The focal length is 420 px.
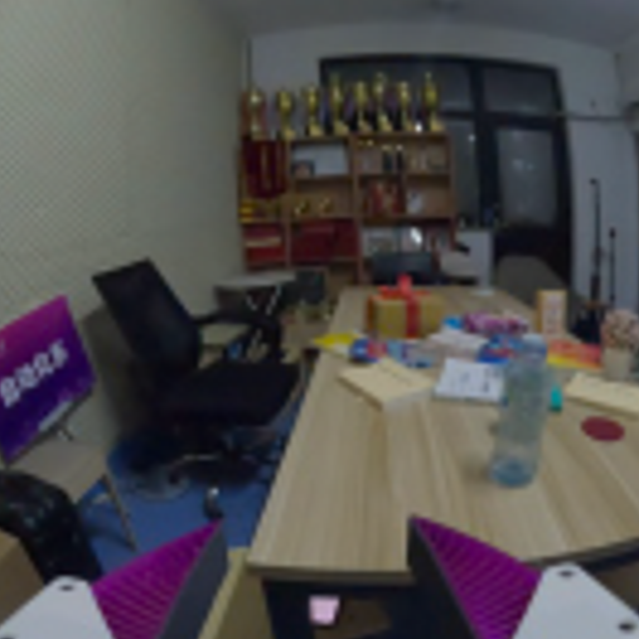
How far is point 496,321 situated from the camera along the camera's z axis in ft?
4.119

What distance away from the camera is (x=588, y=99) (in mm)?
3228

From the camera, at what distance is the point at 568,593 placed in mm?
72

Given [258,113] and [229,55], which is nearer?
[229,55]

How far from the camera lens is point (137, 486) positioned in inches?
70.19

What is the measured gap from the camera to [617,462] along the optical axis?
537mm

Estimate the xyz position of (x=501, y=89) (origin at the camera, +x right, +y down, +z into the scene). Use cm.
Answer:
(176.4, -231.1, 342.3)

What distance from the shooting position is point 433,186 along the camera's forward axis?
3.605m

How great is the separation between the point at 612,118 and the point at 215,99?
390.6cm

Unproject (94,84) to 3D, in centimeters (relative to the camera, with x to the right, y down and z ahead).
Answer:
(-107.3, -117.1, 158.8)

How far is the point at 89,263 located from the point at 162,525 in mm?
1217

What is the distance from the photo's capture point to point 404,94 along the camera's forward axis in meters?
3.391

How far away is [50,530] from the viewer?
822 millimetres

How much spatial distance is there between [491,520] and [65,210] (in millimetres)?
1858

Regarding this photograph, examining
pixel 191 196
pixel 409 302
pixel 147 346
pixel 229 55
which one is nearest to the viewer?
pixel 409 302

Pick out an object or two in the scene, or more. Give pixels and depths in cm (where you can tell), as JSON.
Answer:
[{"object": "black office chair", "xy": [191, 355], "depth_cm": 192.5}, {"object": "clear water bottle", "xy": [525, 409]}, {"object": "purple sign", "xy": [31, 370], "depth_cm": 131.5}, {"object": "long wooden table", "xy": [380, 501], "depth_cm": 53.5}, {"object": "wooden chair", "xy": [65, 467], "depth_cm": 114.3}]

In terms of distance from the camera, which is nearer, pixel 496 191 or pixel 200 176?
pixel 200 176

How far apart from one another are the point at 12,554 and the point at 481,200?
13.734 feet
